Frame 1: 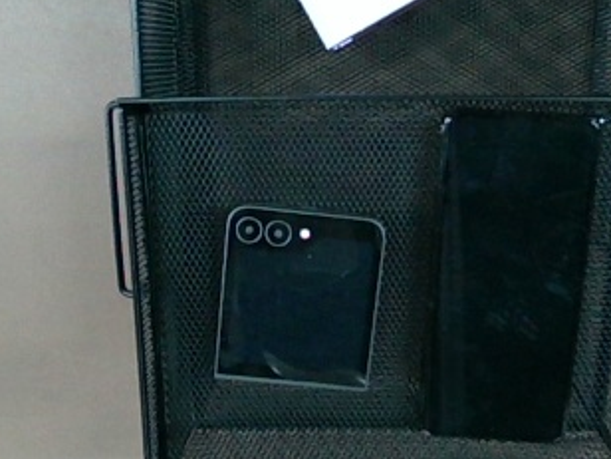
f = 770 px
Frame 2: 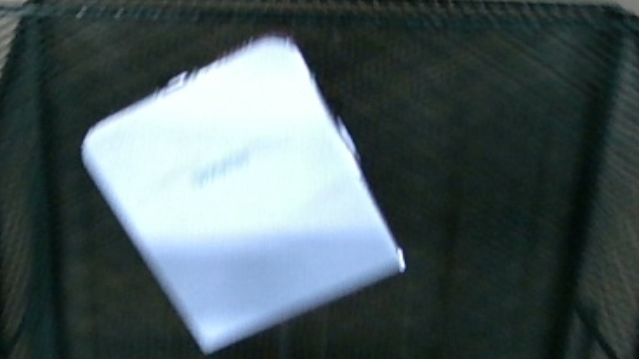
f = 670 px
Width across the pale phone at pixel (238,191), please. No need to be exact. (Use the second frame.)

76 mm

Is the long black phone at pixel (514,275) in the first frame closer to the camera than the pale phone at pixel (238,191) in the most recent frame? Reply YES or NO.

NO

